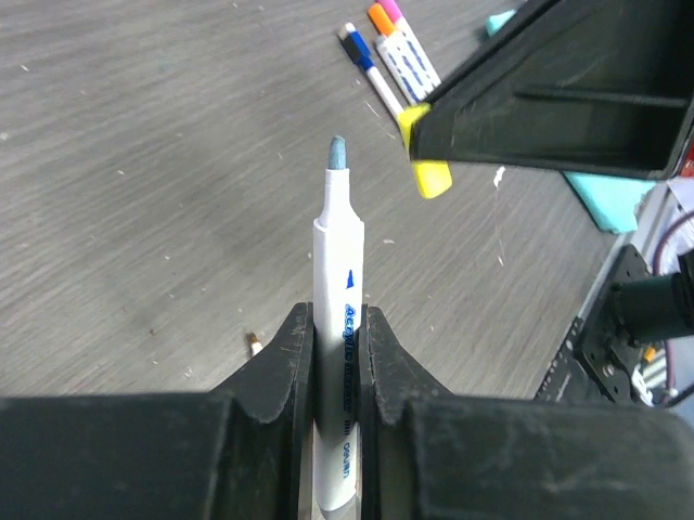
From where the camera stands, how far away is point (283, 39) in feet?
1.141

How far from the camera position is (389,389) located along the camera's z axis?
80mm

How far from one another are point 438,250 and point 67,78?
0.269 meters

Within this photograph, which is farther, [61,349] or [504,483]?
[61,349]

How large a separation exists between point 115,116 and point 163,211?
0.060 metres

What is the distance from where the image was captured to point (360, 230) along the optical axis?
109mm

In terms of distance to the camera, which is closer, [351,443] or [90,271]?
[351,443]

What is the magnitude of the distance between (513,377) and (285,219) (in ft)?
0.728

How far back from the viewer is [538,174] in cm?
49.0

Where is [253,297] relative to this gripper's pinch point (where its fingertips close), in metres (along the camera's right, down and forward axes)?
(-0.049, 0.003, 0.122)

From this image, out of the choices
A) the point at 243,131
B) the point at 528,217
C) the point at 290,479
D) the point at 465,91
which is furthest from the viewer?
the point at 528,217

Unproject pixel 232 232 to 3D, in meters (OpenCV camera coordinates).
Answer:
(-0.068, -0.016, 0.276)

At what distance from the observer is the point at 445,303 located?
0.356m

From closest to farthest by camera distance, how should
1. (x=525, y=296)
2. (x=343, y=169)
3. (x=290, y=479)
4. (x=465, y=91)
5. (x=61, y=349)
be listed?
(x=290, y=479) → (x=343, y=169) → (x=465, y=91) → (x=61, y=349) → (x=525, y=296)

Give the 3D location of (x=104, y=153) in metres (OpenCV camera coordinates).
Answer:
(-0.130, -0.057, 0.248)

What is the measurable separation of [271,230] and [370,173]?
101mm

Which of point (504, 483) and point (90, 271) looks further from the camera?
point (90, 271)

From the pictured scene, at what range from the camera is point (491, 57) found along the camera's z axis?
0.149 metres

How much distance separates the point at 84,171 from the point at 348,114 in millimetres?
195

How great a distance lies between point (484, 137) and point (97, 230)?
19.1cm

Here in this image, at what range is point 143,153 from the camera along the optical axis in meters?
0.261

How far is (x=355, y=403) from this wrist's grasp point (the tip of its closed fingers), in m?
0.035

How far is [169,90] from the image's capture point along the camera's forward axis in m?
0.282

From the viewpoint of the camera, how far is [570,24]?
136 millimetres

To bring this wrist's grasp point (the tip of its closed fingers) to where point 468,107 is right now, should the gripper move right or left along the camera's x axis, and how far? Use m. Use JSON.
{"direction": "right", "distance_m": 0.044}

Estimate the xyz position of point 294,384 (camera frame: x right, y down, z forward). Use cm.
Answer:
(-1.0, 2.3, 8.6)

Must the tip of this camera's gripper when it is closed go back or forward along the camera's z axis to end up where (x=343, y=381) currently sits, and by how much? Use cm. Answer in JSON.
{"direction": "back", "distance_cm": 3.2}
